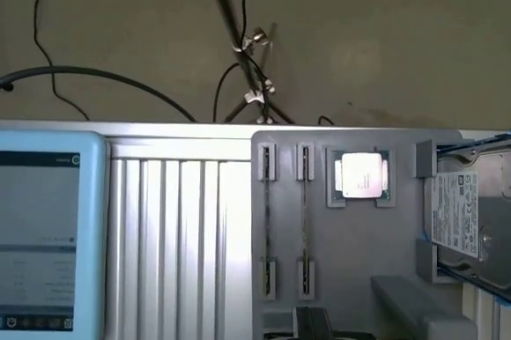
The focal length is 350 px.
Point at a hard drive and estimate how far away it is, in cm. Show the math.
Pixel: (492, 223)
Endpoints: (493, 141), (496, 294)
Apparent size = sqrt((496 - 493)^2 + (294 - 141)^2) = 153 px
Physical size ≈ 10.1 cm
Depth = focal length * physical size / apparent size = 350 * 10.1 / 153 = 23.1 cm
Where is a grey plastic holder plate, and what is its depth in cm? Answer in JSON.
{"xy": [361, 240], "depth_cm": 33.9}
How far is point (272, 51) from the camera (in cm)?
118.1
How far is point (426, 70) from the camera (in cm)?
118.3
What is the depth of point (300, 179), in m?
0.323
